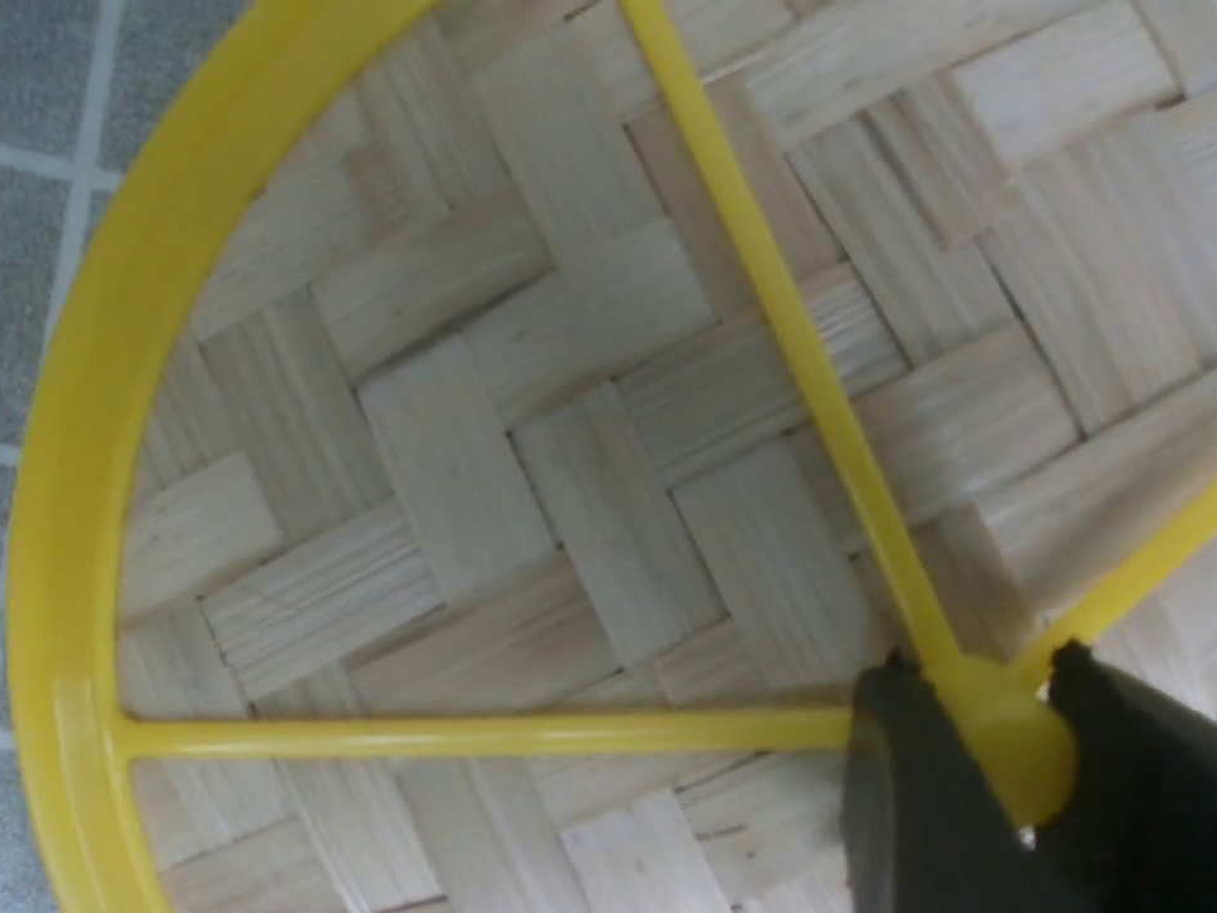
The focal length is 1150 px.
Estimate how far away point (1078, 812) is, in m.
0.102
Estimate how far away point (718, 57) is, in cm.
13.4
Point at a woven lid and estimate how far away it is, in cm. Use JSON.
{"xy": [486, 468], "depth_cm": 13.9}
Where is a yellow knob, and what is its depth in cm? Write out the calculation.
Position in the image: (1013, 748)
Edges: (970, 657), (1060, 809)
Span in the image = sqrt((1060 - 970)^2 + (809 - 657)^2) = 177 px
Actual span ≈ 1.6 cm
Depth = focal length * actual span / span in the image = 1150 * 1.6 / 177 = 10.4 cm
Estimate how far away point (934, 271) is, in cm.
13.4
